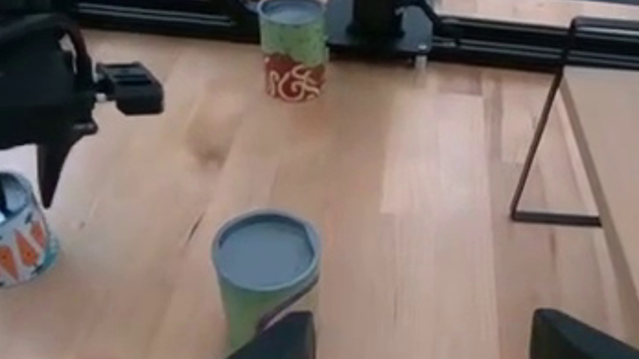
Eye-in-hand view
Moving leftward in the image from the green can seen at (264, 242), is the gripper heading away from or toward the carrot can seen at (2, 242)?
Toward.
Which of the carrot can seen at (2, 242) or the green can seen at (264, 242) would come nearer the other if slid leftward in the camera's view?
The green can.
